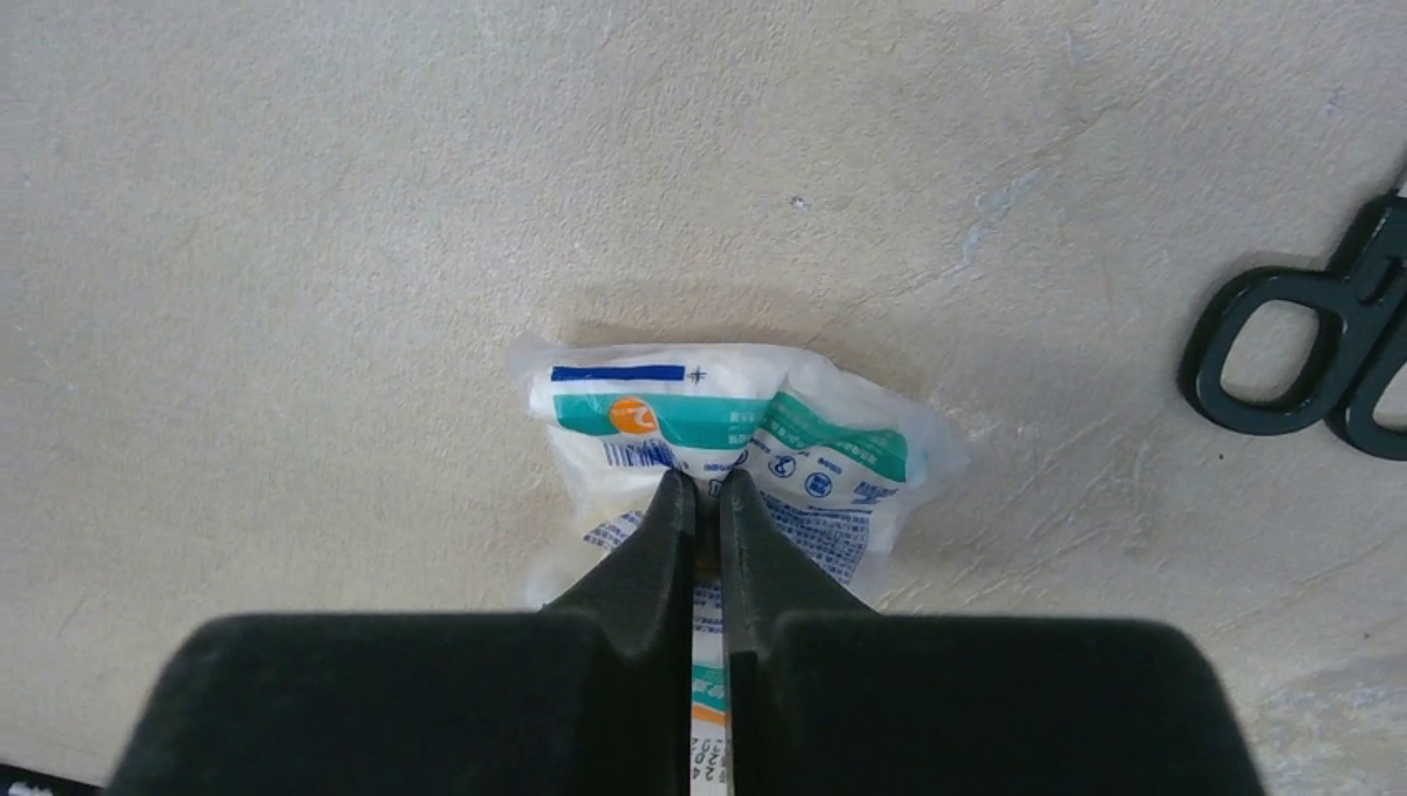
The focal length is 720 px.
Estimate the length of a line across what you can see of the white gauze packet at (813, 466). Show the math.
Real size ≈ 8.6 cm
Opposite edges: (560, 473), (965, 463)
Size in the image = √((965 - 560)² + (473 - 463)²) = 405 px
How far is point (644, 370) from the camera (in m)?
0.132
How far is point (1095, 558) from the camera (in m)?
0.163
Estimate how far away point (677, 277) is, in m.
0.142
